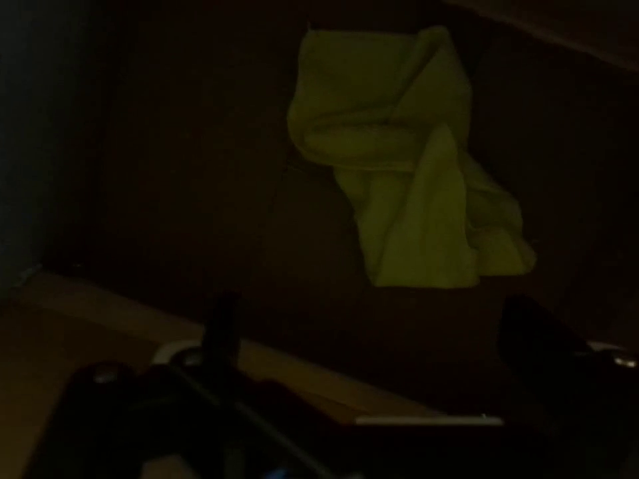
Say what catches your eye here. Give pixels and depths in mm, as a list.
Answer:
- box floor (184, 172): 440 mm
- longish ridge (363, 141): 382 mm
- towel (420, 183): 375 mm

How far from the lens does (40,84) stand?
1.015 ft

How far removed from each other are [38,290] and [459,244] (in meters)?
0.34

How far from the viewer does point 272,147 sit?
42.5 centimetres

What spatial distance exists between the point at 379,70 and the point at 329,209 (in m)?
0.13

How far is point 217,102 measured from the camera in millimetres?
414

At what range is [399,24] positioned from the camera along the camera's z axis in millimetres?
381

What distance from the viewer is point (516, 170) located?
16.38 inches

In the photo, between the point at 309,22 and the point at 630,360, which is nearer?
the point at 630,360

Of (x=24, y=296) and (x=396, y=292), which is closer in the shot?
(x=24, y=296)

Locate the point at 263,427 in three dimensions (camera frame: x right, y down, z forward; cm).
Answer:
(-1.0, 3.3, 8.5)

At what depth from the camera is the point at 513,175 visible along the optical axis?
41.7 centimetres

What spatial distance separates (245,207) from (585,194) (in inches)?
11.26

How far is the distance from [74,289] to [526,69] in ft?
1.31

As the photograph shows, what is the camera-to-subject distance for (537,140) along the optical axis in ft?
1.33

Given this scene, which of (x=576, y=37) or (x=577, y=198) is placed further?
(x=577, y=198)

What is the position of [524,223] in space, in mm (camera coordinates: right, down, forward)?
(173, -13, 432)

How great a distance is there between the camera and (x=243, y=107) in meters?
0.41
